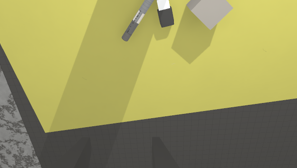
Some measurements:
3D distance between the marker @ (145,6) and the cube @ (209,6) (inches) ... 3.5
3D distance between the plug @ (165,12) and the spot at pixel (145,129) (inches) ... 9.2
depth to the cube @ (209,6) (inches) ... 12.5
the spot at pixel (20,132) camera depth (inches) ... 60.4
the spot at pixel (69,5) camera range (inches) ... 13.9
range to the plug @ (165,12) (inches) ... 13.5
lens-to-marker @ (145,6) distance (inches) ... 13.5
the spot at pixel (294,41) depth (from camera) (inches) ... 15.2
